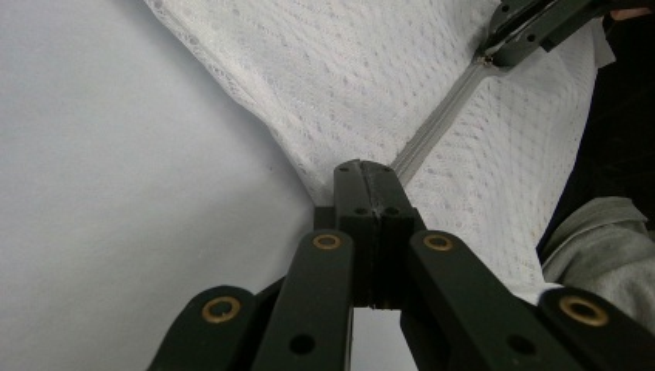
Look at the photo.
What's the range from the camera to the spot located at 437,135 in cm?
14.2
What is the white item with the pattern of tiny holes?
It is a piece of white mesh fabric, possibly a mesh bag.
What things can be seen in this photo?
There is white mesh fabric with a grey zipper, a dark gripper at the bottom, another dark gripper at the top right, a pale surface, and some grey cloth at the right edge.
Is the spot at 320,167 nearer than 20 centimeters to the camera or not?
Yes
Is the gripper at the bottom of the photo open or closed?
The gripper is closed, with its two jaws pressed together.
